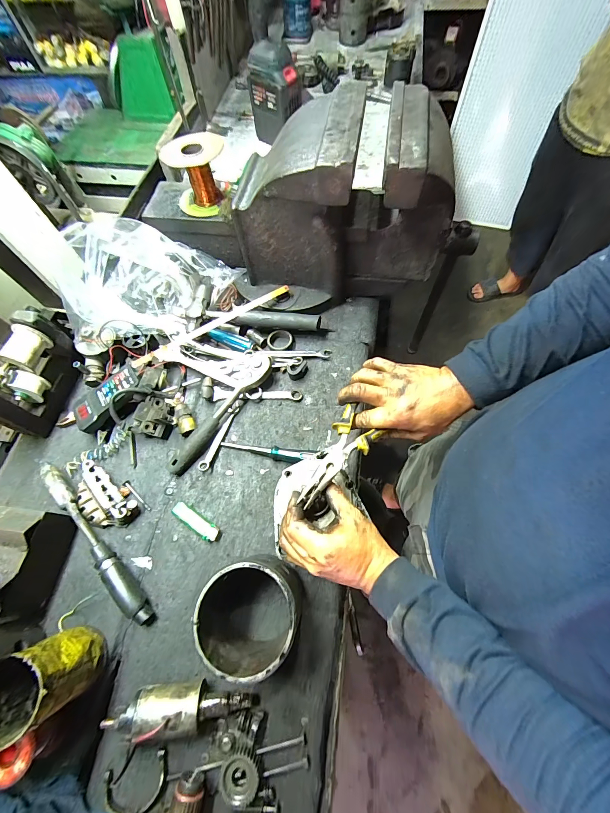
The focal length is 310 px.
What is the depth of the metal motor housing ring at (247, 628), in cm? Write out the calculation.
Opposite edges: (249, 558), (249, 685)
Physical span ≈ 15.4 cm
Span in pixels = 685 - 558 = 127 px
Depth = focal length · physical span / span in pixels = 310 · 15.4 / 127 = 37.6 cm
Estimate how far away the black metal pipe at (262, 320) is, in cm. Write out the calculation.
Opposite edges: (205, 315), (321, 323)
Physical span ≈ 21.4 cm
Span in pixels = √((321 - 205)² + (323 - 315)²) = 116 px
Depth = focal length · physical span / span in pixels = 310 · 21.4 / 116 = 57.2 cm
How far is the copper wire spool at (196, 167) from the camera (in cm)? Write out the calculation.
Opposite edges: (196, 132), (196, 217)
Physical span ≈ 14.0 cm
Span in pixels = 217 - 132 = 85 px
Depth = focal length · physical span / span in pixels = 310 · 14.0 / 85 = 51.1 cm
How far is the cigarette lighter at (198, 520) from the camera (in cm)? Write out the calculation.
Opposite edges: (175, 505), (218, 540)
Physical span ≈ 8.2 cm
Span in pixels = √((218 - 175)² + (540 - 505)²) = 55 px
Depth = focal length · physical span / span in pixels = 310 · 8.2 / 55 = 46.2 cm
